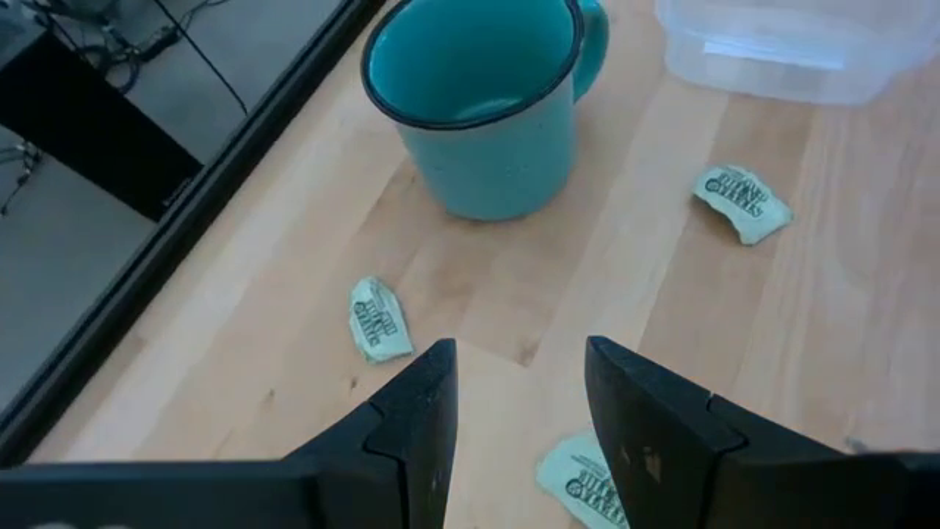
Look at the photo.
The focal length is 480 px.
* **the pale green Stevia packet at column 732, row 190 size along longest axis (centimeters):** 4.7
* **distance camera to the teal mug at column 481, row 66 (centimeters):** 29.9
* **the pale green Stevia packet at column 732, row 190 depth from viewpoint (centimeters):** 26.4
